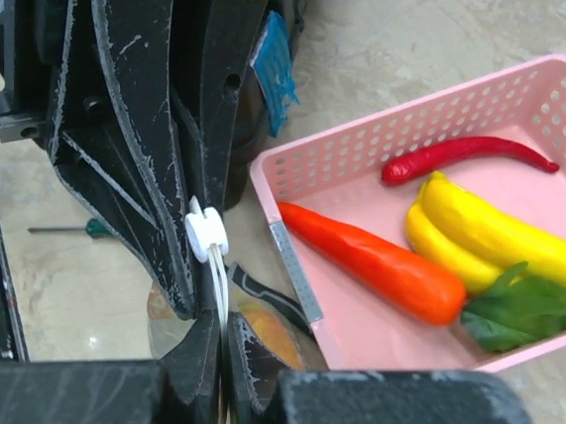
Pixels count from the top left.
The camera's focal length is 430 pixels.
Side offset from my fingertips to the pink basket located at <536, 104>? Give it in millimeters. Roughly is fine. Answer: Right 295 mm.
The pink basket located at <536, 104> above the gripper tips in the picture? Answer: Yes.
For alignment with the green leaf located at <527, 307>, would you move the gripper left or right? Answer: Right.
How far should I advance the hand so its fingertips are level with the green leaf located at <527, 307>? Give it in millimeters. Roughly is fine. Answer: Around 91 mm.
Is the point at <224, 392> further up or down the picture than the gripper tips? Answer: Down.
